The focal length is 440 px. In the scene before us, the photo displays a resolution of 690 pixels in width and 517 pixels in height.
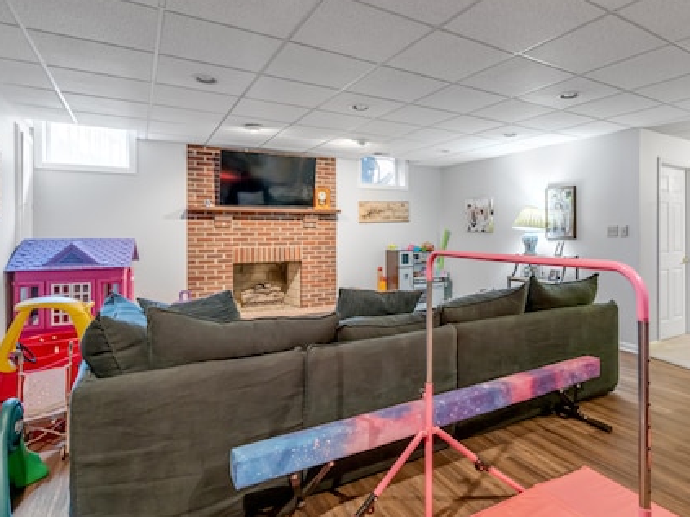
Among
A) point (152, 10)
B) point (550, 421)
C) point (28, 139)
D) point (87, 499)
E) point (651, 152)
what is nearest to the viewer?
point (87, 499)

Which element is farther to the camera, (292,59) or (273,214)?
(273,214)

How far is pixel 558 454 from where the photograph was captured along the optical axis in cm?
240

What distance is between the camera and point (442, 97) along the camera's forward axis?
3495mm

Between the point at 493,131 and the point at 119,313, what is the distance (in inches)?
153

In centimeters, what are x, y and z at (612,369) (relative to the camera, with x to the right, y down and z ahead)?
(213, 88, 320)

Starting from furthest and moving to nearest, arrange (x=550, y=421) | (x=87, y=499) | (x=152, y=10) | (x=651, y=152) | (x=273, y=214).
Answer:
(x=273, y=214) > (x=651, y=152) > (x=550, y=421) > (x=152, y=10) > (x=87, y=499)

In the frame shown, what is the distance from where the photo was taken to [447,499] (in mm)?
2091

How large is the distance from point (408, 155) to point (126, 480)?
210 inches

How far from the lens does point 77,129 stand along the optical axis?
552 cm

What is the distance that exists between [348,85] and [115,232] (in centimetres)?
370

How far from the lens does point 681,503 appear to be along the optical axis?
1895 mm

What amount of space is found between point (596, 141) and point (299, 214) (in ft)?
13.4

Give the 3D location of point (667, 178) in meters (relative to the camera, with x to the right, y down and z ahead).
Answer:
(3.76, -0.93, 4.54)

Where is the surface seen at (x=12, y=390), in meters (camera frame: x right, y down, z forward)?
(-2.15, 0.87, 3.28)

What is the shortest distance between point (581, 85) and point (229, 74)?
103 inches

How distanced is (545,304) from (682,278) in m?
3.12

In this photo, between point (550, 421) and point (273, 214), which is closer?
point (550, 421)

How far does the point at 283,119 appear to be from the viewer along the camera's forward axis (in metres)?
4.45

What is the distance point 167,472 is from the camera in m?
1.92

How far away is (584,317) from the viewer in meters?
3.06

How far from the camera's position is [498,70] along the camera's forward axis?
287 centimetres
